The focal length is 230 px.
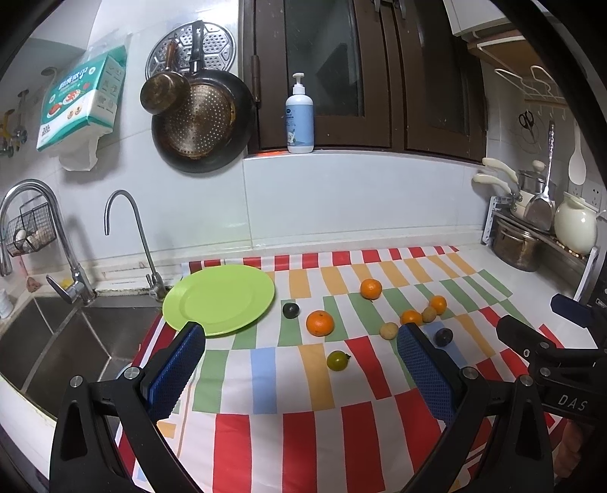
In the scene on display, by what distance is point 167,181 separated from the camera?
444mm

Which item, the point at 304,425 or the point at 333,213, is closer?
the point at 304,425

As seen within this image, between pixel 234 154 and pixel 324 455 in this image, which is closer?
pixel 324 455

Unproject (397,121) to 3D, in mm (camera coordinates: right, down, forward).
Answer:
(255, -361, 502)

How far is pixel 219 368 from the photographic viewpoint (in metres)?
0.286

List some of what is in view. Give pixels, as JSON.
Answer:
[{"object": "steel sink", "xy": [76, 341]}]

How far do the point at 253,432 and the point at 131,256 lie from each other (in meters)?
0.544

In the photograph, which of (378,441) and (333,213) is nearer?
(378,441)

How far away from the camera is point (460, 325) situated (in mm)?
325

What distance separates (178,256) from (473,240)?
866mm

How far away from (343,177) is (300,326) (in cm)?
33.3

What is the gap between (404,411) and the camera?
212mm

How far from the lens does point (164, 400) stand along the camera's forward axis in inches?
2.44

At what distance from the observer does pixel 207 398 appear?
241mm

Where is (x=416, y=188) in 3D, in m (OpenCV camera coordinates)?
(0.294, -0.176, 0.525)

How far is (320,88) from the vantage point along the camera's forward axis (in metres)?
0.463

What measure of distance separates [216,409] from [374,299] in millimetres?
318

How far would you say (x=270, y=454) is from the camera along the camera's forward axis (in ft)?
0.587
